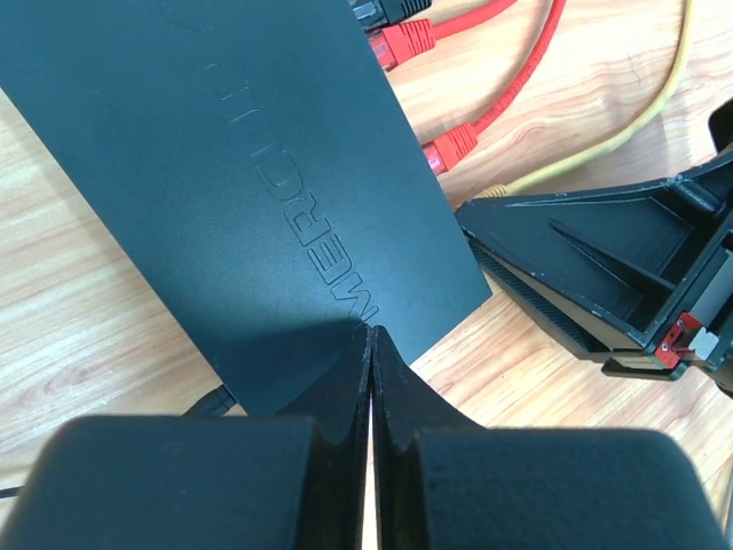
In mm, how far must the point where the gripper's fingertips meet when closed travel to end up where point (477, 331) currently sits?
75

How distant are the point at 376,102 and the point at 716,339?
13.5 centimetres

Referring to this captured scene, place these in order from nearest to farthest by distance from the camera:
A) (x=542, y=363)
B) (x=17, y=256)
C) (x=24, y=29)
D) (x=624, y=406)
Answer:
(x=24, y=29), (x=17, y=256), (x=542, y=363), (x=624, y=406)

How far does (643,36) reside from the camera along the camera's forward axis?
0.25 metres

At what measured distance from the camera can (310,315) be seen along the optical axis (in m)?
0.14

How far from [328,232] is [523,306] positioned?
0.10 m

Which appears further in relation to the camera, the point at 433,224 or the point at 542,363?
the point at 542,363

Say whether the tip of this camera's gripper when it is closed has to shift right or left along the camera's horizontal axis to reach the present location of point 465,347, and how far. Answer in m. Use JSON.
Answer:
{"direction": "right", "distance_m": 0.043}

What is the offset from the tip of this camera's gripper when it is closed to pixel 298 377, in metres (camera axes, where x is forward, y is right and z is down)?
(-0.005, -0.023, 0.012)

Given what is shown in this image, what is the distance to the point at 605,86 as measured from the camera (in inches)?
9.23

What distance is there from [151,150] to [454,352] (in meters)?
0.14

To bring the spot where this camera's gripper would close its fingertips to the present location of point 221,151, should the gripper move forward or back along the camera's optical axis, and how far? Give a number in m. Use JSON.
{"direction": "back", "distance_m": 0.021}

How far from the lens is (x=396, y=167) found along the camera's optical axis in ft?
0.51

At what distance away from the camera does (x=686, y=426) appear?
28.7 cm

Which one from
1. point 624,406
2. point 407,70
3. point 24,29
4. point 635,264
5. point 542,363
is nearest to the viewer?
point 24,29

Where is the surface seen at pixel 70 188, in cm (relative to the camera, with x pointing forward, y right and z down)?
(13.4, -9.2, -2.7)

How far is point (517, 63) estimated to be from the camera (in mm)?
208

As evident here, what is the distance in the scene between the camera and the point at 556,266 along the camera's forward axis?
168 millimetres

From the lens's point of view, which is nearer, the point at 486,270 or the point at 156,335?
the point at 156,335

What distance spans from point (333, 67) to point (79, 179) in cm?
8.0

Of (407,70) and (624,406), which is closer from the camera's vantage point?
(407,70)

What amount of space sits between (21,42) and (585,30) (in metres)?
0.24

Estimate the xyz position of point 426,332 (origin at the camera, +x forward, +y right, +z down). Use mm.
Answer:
(164, 19, 20)

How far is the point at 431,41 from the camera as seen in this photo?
170 mm

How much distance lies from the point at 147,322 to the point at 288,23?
0.10 metres

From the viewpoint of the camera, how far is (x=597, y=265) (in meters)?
0.17

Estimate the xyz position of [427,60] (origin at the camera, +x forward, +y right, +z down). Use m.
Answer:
(0.186, 0.022, -0.091)
